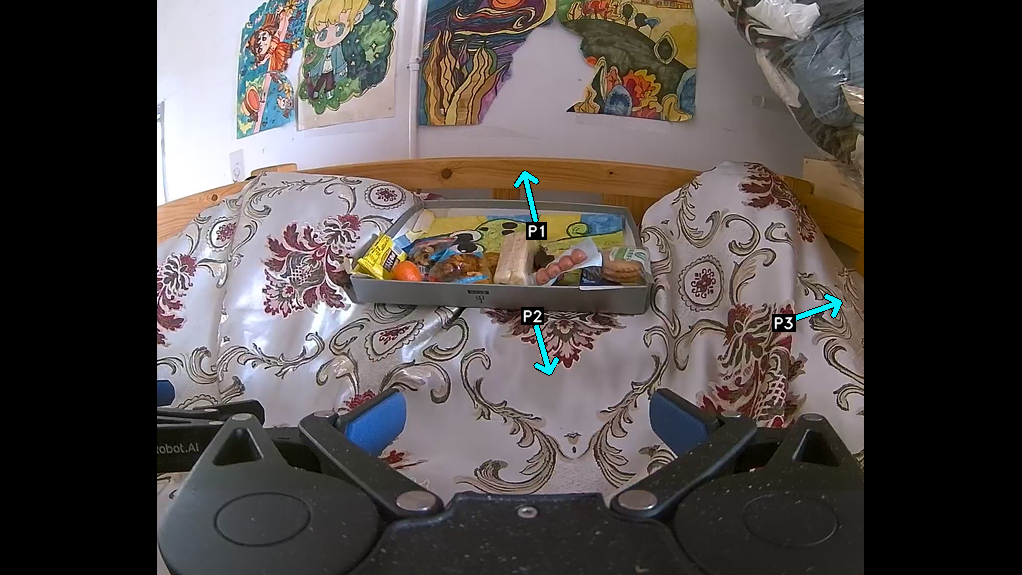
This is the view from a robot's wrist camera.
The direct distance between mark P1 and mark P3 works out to 50.9 cm.
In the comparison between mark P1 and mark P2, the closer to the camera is mark P2.
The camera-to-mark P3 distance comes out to 27.8 cm.
